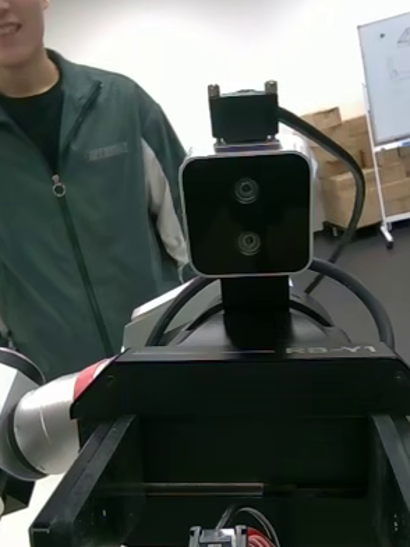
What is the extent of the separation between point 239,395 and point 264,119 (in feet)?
0.273

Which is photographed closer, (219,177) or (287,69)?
(219,177)

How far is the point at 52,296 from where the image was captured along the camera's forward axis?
1008 millimetres

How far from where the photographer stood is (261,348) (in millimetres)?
167

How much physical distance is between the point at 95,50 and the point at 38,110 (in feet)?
13.055

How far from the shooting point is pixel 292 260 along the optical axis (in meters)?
0.172

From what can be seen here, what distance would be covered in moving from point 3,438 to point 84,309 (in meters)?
0.652

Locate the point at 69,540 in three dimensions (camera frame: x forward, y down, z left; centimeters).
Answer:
(11.1, 5.6, 2.9)

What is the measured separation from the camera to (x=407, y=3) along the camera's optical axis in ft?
15.323

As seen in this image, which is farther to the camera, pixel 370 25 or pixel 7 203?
pixel 370 25

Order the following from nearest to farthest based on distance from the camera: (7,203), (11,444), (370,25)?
(11,444) → (7,203) → (370,25)

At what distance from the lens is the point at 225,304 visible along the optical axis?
21.1 centimetres

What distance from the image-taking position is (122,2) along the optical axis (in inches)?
180.52

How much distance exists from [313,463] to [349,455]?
1.1 centimetres

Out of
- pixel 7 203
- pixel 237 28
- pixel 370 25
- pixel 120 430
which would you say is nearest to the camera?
pixel 120 430

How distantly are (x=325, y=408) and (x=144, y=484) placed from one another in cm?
6.1

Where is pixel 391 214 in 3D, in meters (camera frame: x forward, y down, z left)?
(4.688, -0.500, -1.588)

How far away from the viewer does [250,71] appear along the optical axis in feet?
15.283

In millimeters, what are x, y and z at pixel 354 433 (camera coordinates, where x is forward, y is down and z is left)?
(159, 48, -45)

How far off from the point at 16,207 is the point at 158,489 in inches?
34.92

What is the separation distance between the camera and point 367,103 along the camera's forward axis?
435.3cm

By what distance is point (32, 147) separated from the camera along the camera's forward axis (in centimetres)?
96.4

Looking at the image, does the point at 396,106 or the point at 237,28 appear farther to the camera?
the point at 237,28
